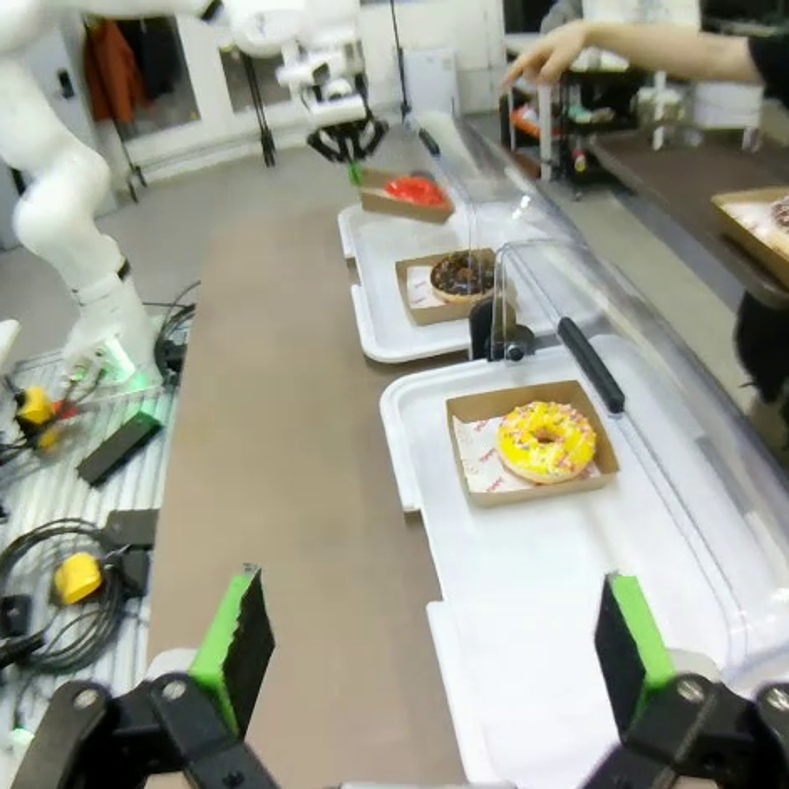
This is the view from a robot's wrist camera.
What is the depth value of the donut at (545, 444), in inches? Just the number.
22.1
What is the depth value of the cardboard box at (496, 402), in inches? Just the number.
24.5
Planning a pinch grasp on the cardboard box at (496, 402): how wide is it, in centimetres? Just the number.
14.9
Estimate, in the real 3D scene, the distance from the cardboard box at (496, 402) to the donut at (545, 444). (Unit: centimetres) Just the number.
8.2
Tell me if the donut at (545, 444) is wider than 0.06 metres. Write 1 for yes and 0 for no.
1
